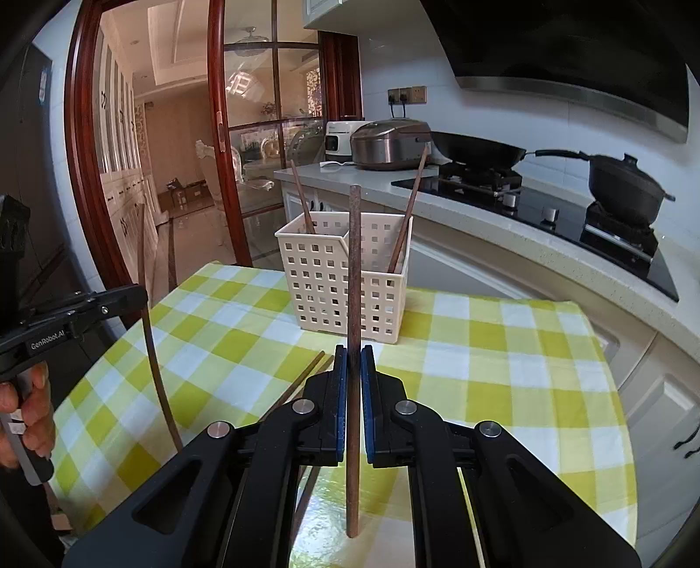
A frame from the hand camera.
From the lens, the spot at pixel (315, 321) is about 367 mm away.
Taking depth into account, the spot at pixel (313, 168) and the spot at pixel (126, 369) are 1147 mm apart.
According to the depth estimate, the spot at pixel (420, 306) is 412 mm from the camera.
